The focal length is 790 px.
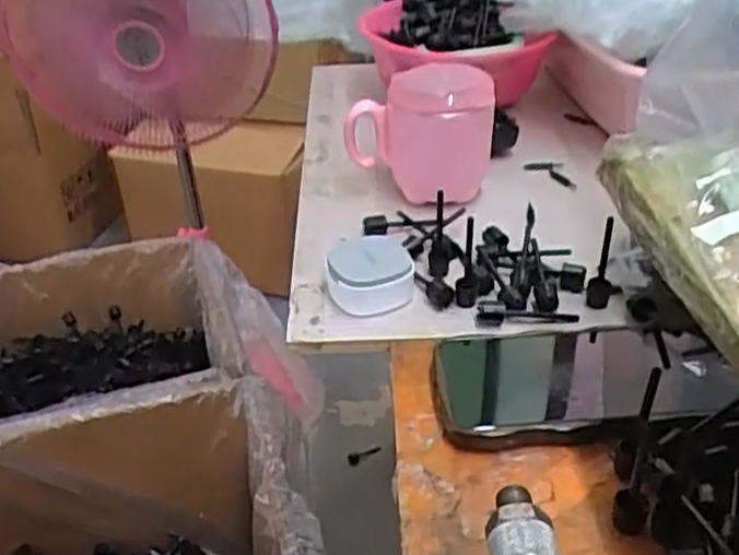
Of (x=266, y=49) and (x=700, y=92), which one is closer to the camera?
(x=700, y=92)

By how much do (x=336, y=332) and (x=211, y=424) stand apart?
1.322ft

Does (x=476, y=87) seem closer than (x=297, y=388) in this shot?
Yes

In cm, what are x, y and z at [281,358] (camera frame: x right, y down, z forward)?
(-12.4, 11.4, 110.6)

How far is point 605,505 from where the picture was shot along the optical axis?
374mm

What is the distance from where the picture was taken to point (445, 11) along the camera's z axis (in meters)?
0.693

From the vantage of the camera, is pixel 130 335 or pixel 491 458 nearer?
pixel 491 458

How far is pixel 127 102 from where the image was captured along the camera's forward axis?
1.055 meters

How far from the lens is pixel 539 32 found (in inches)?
26.24

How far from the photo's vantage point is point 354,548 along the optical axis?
1079 millimetres

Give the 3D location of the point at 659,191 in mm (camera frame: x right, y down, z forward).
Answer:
(121, -36, 329)

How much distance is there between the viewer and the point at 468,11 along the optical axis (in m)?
0.702

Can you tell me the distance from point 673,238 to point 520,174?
0.348 m

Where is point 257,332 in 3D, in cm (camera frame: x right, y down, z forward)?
(-15.8, 7.8, 111.0)

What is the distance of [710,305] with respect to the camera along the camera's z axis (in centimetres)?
28.3

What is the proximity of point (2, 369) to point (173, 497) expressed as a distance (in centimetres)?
34.7

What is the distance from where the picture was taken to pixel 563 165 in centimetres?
65.0

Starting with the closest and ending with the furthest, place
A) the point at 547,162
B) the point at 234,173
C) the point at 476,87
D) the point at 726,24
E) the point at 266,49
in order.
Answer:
the point at 726,24 → the point at 476,87 → the point at 547,162 → the point at 266,49 → the point at 234,173

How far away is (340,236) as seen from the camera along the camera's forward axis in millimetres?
572

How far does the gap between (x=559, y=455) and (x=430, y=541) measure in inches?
3.26

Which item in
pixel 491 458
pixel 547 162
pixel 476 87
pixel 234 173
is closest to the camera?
pixel 491 458

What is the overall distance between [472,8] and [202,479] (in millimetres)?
568

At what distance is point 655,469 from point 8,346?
3.085 feet
